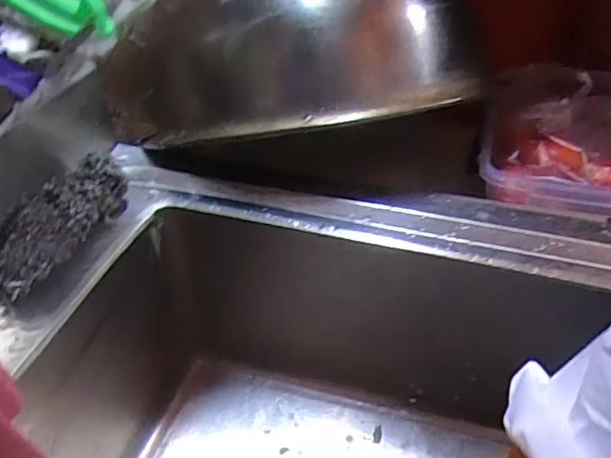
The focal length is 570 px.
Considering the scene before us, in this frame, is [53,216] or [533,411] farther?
[53,216]

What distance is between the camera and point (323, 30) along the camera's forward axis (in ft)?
1.781

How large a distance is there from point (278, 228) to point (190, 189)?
0.356 feet

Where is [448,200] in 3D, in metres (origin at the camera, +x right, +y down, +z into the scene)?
(0.138, -0.027, 0.549)

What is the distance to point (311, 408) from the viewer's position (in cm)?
67.1

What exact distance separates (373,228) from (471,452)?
0.281 meters

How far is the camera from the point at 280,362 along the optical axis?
69.3cm

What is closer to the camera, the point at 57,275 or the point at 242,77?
the point at 57,275

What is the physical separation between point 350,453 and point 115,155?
416mm

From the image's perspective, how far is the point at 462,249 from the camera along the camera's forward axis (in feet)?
1.675

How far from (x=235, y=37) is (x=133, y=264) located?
0.257m

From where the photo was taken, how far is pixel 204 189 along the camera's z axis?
592 mm

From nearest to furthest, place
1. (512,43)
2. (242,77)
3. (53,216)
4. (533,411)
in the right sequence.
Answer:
1. (533,411)
2. (53,216)
3. (242,77)
4. (512,43)

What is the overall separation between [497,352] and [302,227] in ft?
0.749

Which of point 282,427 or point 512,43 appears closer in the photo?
point 282,427

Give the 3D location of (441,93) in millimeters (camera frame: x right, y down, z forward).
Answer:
(134, -133, 558)

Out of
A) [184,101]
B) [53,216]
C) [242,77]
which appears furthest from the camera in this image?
[184,101]

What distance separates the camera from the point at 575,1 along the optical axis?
1.012 metres

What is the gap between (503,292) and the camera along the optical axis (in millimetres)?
512

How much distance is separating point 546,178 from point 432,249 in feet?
0.560

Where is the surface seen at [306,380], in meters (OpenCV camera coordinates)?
(0.001, 0.182, 0.687)

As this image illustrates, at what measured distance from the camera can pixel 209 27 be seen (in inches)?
22.94

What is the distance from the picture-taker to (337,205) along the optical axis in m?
0.557
